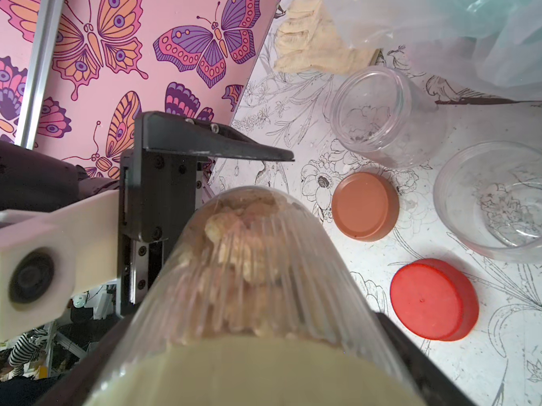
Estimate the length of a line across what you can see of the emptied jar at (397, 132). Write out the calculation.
Physical span: about 12.4 cm
Opposite edges: (344, 83), (427, 159)
Apparent span = sqrt((427 - 344)^2 + (159 - 83)^2) = 113 px
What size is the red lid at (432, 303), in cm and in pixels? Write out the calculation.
Physical span: about 7.0 cm
Opposite edges: (413, 332), (455, 269)
Apparent span = sqrt((455 - 413)^2 + (332 - 269)^2) = 76 px
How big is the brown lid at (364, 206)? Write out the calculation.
Physical span: about 8.2 cm
Opposite edges: (332, 200), (398, 213)
Apparent span = sqrt((398 - 332)^2 + (213 - 200)^2) = 67 px
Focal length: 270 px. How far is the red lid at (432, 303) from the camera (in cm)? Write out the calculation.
Distance = focal length * physical span / apparent span = 270 * 7.0 / 76 = 24.9 cm
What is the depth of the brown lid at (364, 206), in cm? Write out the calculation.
Distance = focal length * physical span / apparent span = 270 * 8.2 / 67 = 33.0 cm
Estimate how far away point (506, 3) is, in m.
0.112
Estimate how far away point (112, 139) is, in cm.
63.9
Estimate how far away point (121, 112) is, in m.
0.622
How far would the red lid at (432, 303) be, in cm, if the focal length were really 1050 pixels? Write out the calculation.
Distance = focal length * physical span / apparent span = 1050 * 7.0 / 76 = 96.7 cm
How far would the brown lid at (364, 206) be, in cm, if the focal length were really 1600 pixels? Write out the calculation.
Distance = focal length * physical span / apparent span = 1600 * 8.2 / 67 = 195.8 cm
